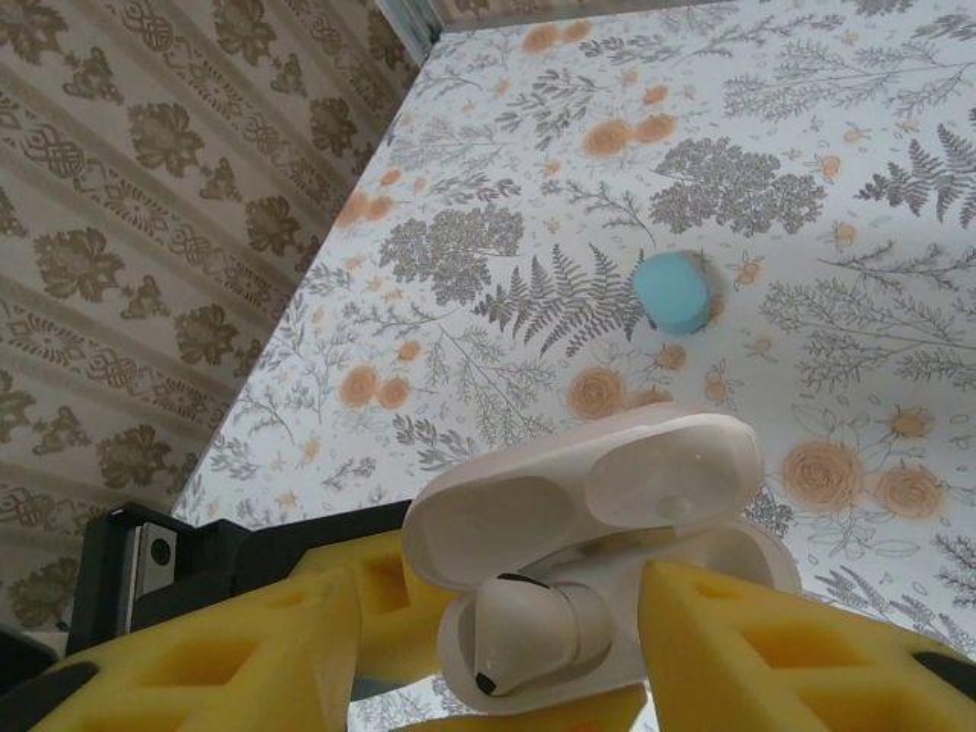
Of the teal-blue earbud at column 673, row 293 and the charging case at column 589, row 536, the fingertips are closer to the charging case.
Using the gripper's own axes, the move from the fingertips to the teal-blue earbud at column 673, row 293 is 12.2 cm to the right, 5.3 cm down and 30.9 cm forward.
